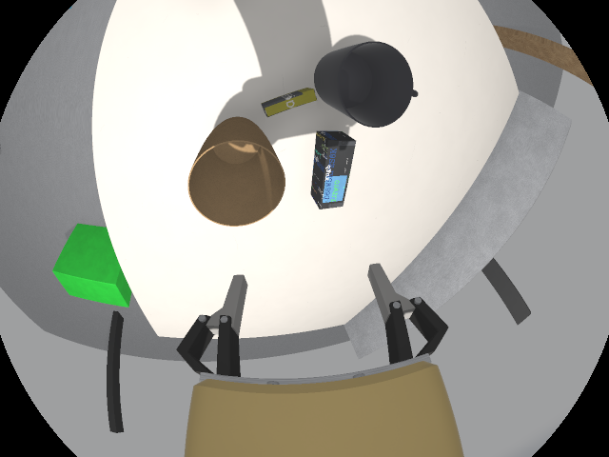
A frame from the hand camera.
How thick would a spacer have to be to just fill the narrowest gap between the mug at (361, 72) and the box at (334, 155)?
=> approx. 32 millimeters
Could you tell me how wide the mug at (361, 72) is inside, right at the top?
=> approx. 95 millimeters
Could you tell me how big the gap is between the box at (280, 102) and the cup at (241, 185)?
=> approx. 15 millimeters
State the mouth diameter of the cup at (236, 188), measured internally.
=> approx. 78 millimeters
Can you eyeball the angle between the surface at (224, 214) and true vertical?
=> approx. 0°
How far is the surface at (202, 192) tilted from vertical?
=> approx. 1°
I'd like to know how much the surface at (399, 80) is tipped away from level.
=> approx. 87°
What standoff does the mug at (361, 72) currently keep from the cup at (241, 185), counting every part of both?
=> approx. 81 millimeters
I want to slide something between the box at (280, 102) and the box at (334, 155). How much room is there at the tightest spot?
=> approx. 50 millimeters
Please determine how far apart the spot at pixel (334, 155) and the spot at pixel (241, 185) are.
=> approx. 124 millimeters
